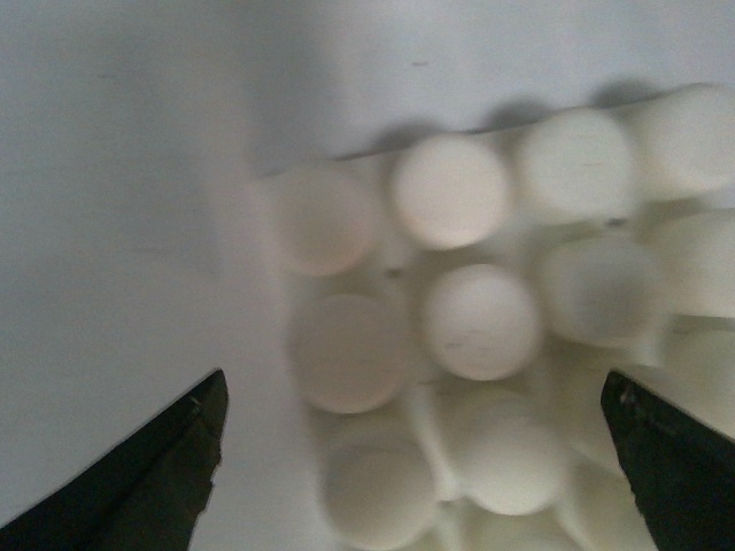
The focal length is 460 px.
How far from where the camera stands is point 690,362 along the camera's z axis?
11.6 centimetres

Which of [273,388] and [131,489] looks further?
[273,388]

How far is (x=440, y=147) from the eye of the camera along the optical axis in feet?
0.364

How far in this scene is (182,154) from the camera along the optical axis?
0.117m

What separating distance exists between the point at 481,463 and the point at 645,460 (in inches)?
1.36

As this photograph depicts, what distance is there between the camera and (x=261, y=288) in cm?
11.6

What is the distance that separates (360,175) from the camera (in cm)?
11.7

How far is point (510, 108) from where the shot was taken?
0.386 ft

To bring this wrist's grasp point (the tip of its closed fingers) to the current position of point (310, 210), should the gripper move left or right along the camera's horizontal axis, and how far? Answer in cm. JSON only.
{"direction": "left", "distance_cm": 2.2}

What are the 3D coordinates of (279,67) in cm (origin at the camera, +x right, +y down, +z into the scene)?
(-2.3, -5.6, 11.8)

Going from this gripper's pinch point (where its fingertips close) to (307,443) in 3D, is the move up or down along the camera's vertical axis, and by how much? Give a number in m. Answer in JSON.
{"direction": "down", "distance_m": 0.018}

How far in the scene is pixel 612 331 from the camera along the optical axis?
11.1cm

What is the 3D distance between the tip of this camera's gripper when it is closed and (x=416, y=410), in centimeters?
2.0

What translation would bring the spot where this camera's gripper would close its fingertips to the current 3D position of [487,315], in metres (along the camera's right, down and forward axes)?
(0.020, -0.014, 0.007)

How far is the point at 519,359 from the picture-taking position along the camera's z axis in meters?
0.108

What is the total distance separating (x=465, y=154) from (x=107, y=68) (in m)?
0.094

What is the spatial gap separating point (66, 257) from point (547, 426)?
12.6 cm

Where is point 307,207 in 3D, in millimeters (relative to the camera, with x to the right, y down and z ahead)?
(-15, -18, 111)

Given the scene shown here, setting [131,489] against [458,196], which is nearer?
[131,489]

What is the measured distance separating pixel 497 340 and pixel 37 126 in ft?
0.419

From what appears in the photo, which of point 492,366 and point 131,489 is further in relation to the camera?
point 492,366

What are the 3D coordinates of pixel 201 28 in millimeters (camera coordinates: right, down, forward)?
(-43, -66, 118)

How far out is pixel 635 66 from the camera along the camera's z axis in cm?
11.8

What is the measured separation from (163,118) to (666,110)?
0.129 meters
